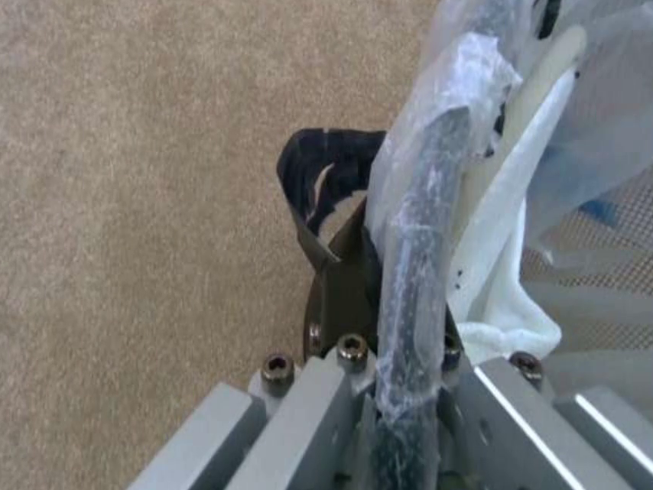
Tell which is farther away: pixel [0, 483] or pixel [242, 110].
=> pixel [242, 110]
What distance is pixel [527, 426] from the camera at in cm?
=> about 7 cm
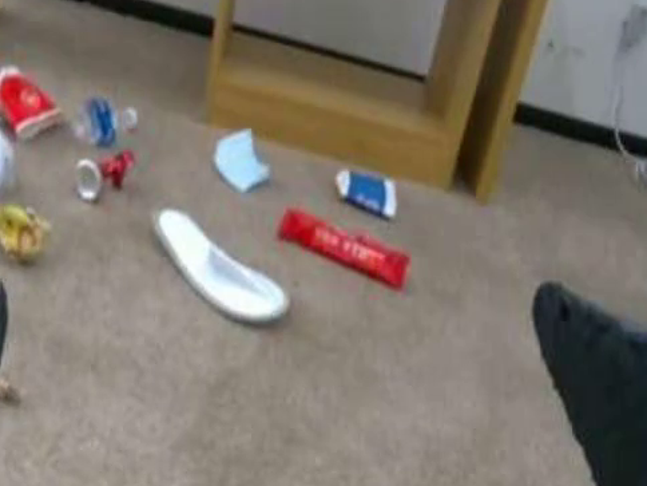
Tell which is farther away: pixel [333, 186] or pixel [243, 451].
=> pixel [333, 186]
What distance is pixel [622, 153] from the camera at in cm?
=> about 219 cm
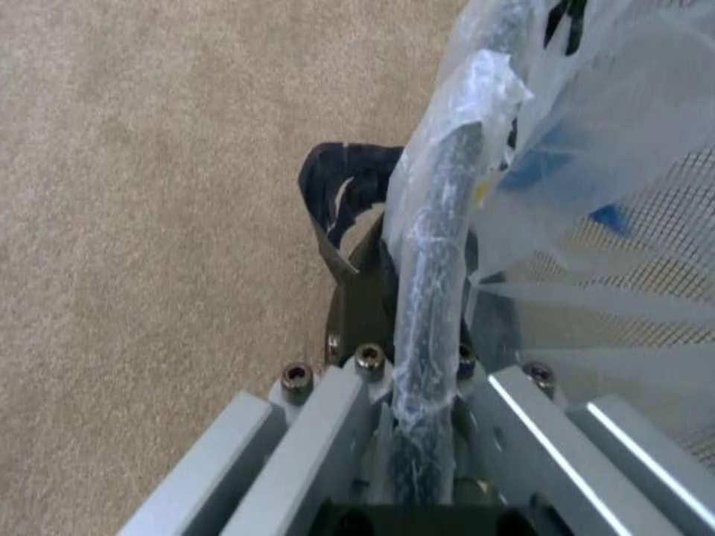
Tell which is farther away: pixel [374, 370] or pixel [17, 444].
=> pixel [17, 444]
What distance is pixel [220, 447] from the camera at in cm?
=> about 7 cm
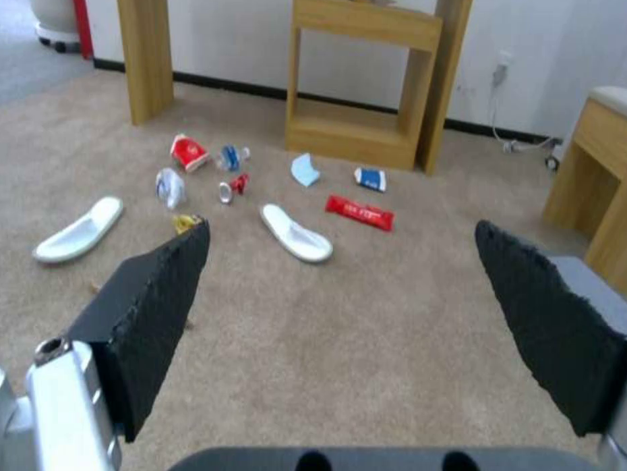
Tell which is farther away: pixel [193, 144] or pixel [534, 407].
=> pixel [193, 144]
What distance is pixel [601, 236] from the camera at in cm?
=> about 95 cm
